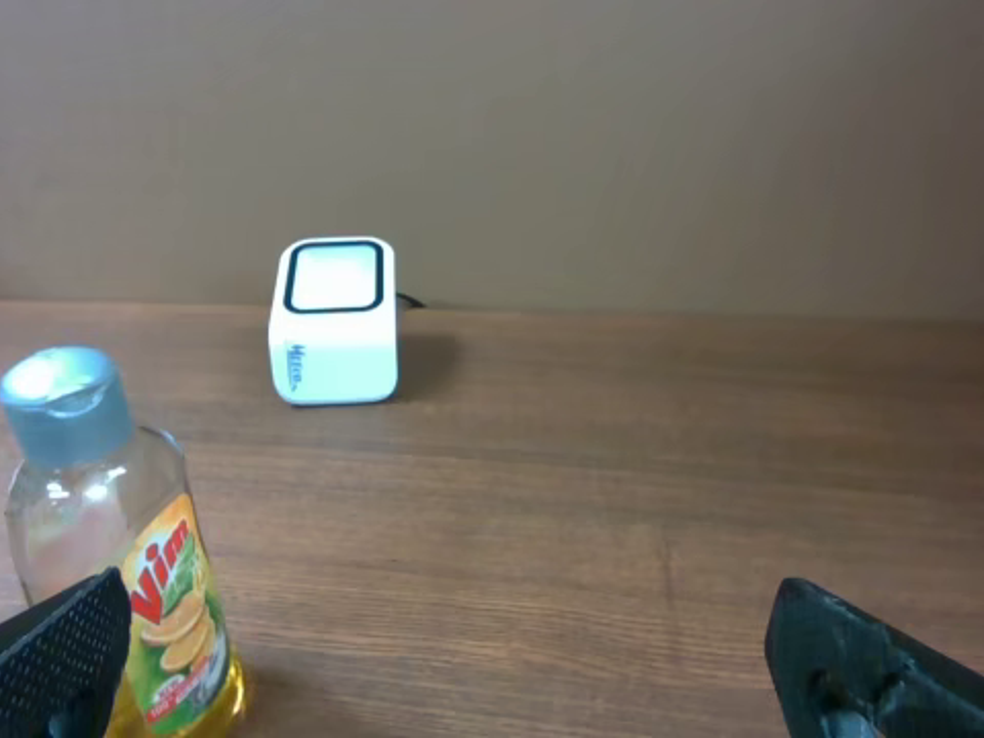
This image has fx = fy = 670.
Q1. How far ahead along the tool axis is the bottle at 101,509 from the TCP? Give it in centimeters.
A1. Around 8.9 cm.

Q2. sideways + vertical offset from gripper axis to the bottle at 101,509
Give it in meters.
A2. Left: 0.104 m; down: 0.049 m.

